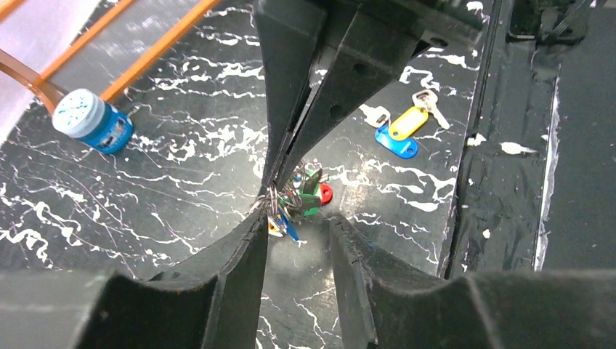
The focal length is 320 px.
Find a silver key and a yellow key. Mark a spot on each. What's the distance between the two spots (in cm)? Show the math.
Silver key: at (424, 98), depth ≈ 34.1 cm
Yellow key: at (411, 120), depth ≈ 33.5 cm
Gap in the image plane ≈ 3.0 cm
Depth gap = 34.1 - 33.5 = 0.6 cm
Straight-line distance = sqrt(gap in the image plane^2 + depth gap^2) = sqrt(3.0^2 + 0.6^2) = 3.1 cm
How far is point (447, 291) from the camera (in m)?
0.035
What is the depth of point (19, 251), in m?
0.427
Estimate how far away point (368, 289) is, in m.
0.060
